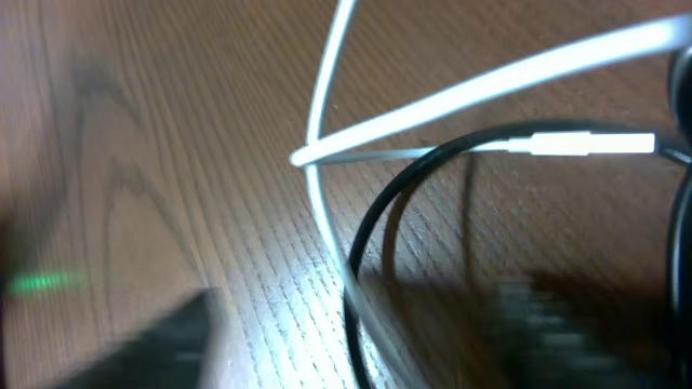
Input: By what amount is the surface at x=200, y=35 deeper than the surface at x=429, y=72?
Output: 6.5 centimeters
Input: As seen in the photo, which lies farther from the camera: the surface at x=231, y=158 or the surface at x=561, y=68?
Output: The surface at x=231, y=158
Input: The surface at x=553, y=185 — depth?
Output: 10.4 centimeters
Input: what is distance of the surface at x=571, y=168 to the camera
Output: 10.3 centimeters
